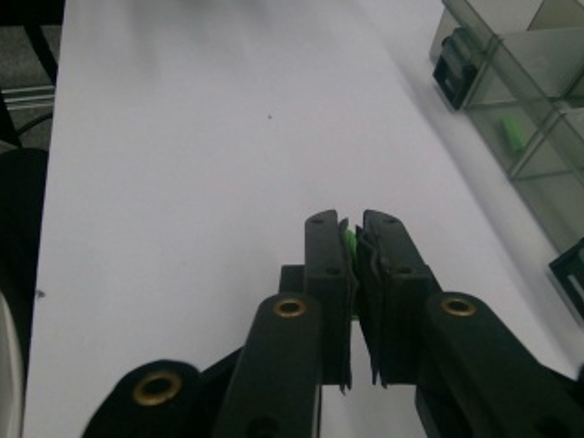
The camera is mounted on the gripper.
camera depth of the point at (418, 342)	2.9 in
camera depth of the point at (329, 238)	3.6 in
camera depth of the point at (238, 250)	6.1 in
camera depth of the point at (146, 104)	7.7 in
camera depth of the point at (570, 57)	7.3 in
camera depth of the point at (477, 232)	6.4 in
